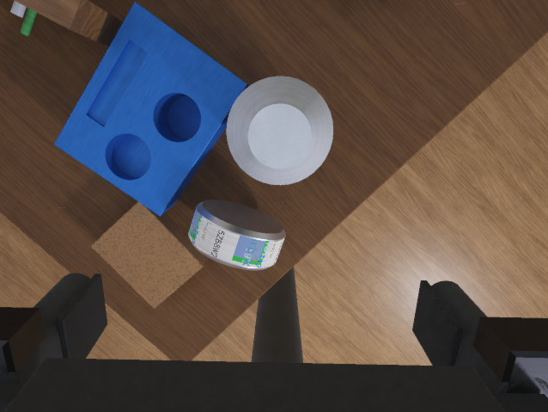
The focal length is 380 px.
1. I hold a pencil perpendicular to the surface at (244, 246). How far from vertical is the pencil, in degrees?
13
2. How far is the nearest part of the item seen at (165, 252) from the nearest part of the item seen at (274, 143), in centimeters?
11
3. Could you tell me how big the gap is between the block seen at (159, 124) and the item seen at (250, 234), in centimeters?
2
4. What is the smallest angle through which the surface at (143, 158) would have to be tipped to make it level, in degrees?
0
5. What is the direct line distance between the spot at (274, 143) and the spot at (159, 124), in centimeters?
19
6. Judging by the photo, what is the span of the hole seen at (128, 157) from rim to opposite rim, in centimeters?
4
